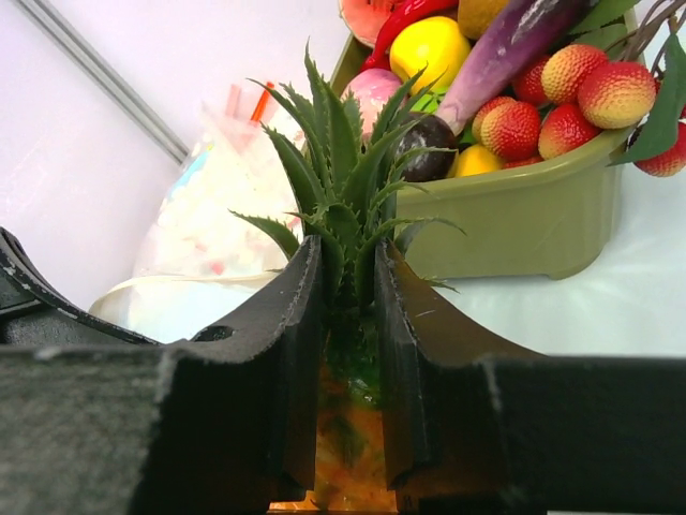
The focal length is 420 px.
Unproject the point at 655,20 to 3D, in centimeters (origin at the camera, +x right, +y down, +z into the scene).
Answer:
(19.7, -14.3, 26.8)

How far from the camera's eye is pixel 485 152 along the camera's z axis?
1.037 feet

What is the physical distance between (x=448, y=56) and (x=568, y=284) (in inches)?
9.40

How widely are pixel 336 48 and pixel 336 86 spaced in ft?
0.528

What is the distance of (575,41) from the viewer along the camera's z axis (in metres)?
0.320

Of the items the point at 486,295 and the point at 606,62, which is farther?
the point at 486,295

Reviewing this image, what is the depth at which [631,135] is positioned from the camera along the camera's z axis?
258 mm

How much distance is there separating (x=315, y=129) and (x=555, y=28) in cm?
25.5

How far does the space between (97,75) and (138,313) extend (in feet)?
1.371

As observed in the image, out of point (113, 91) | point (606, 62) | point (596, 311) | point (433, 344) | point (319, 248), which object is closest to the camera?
point (433, 344)

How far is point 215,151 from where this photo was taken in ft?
2.590

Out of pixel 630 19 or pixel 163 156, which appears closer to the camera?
pixel 630 19

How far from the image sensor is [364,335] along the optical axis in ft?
0.406

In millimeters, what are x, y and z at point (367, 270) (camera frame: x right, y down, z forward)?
(6, 6, 123)

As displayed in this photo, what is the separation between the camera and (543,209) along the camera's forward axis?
0.968 feet

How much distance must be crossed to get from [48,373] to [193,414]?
0.037 ft

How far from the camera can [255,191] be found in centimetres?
80.2

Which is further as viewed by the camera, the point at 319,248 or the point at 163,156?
the point at 163,156

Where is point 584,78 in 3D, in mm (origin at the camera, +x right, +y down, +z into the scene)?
(146, -103, 256)

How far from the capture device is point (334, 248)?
4.82 inches

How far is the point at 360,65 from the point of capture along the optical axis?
1.687ft

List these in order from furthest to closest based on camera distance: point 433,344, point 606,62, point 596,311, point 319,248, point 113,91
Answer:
point 113,91 > point 596,311 > point 606,62 > point 319,248 > point 433,344

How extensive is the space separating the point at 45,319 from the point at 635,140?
323 mm
